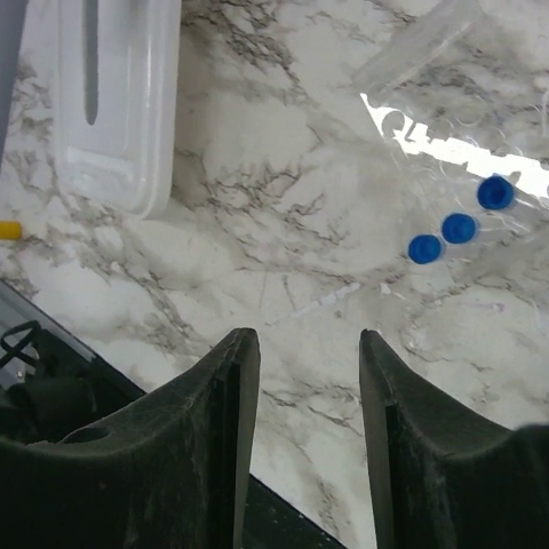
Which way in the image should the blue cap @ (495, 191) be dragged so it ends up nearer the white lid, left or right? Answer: left
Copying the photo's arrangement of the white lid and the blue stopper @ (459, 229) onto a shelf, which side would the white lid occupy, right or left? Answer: left
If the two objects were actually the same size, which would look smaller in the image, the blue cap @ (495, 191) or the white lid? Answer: the white lid
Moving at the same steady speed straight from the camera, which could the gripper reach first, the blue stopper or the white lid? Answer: the blue stopper
